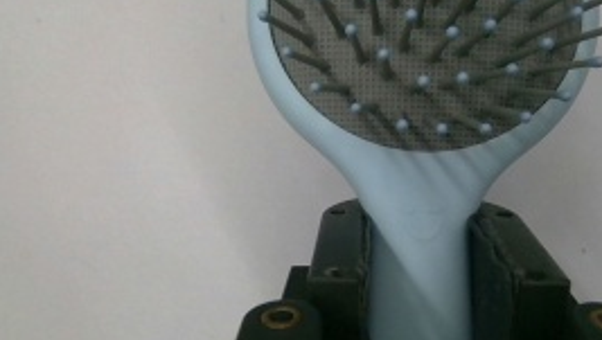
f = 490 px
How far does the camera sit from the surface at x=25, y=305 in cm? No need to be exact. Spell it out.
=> eighteen centimetres
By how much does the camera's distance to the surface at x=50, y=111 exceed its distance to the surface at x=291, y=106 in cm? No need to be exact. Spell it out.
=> twelve centimetres
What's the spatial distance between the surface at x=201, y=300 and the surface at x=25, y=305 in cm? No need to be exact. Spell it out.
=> six centimetres
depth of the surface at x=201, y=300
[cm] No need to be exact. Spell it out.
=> seventeen centimetres
